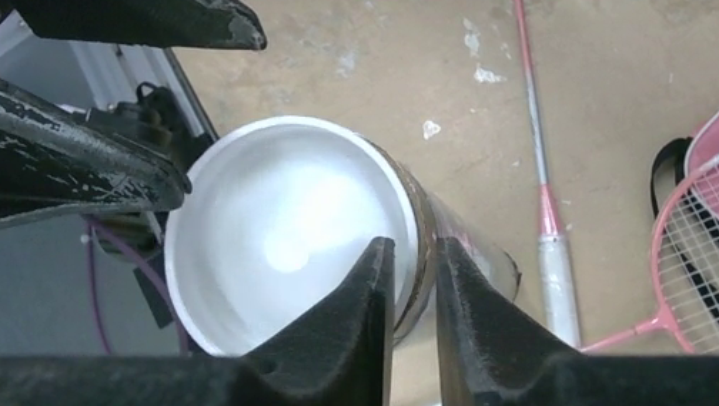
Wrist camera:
less depth (the spot at (x=267, y=2) vs the spot at (x=238, y=275)) = spot at (x=238, y=275)
point-to-point distance the spot at (x=267, y=2)–the spot at (x=345, y=201) (cm) = 52.7
lens-to-spot at (x=618, y=232) distance (cm) = 50.2
estimated depth of the spot at (x=395, y=195) (cm) = 16.1
the spot at (x=261, y=302) z distance from camera (cm) = 16.5
the spot at (x=345, y=201) or the spot at (x=400, y=19) nearer camera = spot at (x=345, y=201)
point-to-point distance the spot at (x=618, y=232)–the spot at (x=261, y=302) (cm) = 41.4
